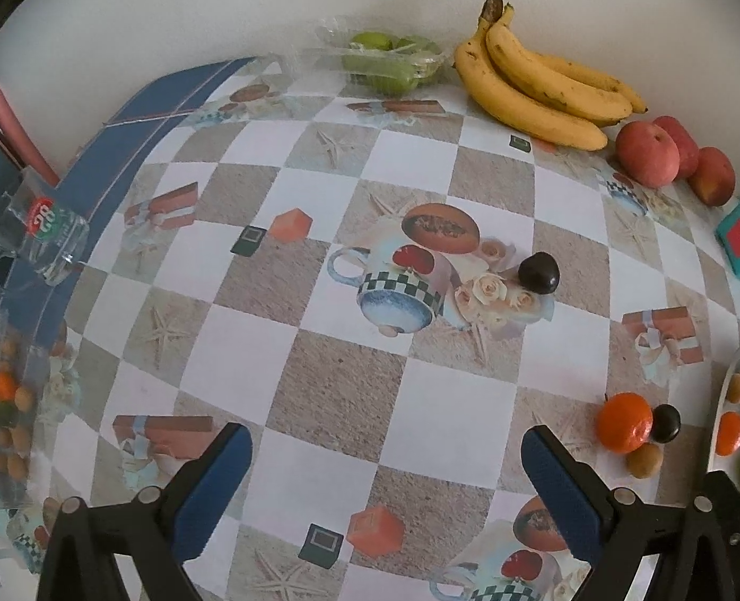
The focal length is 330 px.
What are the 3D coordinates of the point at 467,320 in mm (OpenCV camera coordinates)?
(58, 12, 189)

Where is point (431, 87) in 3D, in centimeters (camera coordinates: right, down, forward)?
(6.4, -23.6, 29.9)

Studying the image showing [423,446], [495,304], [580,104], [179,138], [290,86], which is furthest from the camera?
[290,86]

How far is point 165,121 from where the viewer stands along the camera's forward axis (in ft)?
1.056

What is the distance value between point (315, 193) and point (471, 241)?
0.390 feet

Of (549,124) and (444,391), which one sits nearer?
(444,391)

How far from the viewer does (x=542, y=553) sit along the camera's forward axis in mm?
127

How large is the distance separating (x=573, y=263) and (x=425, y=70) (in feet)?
0.730

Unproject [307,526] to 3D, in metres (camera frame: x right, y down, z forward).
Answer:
(-0.036, 0.122, 0.145)

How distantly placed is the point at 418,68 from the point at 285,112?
13.8 centimetres

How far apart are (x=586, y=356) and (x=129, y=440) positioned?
12.41 inches

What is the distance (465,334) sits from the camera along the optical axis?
18.6 cm

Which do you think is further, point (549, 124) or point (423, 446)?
point (549, 124)

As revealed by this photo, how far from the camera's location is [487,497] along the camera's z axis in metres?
0.146

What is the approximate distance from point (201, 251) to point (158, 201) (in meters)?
0.096

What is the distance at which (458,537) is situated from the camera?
0.138 m

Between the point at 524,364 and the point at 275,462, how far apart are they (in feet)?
0.511

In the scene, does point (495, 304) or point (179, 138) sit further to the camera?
point (179, 138)

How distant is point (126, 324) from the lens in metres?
0.202

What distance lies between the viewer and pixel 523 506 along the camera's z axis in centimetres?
14.1

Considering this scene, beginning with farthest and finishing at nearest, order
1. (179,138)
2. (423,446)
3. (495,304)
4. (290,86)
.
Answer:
1. (290,86)
2. (179,138)
3. (495,304)
4. (423,446)

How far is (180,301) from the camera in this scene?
0.676ft

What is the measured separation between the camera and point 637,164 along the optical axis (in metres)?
0.219
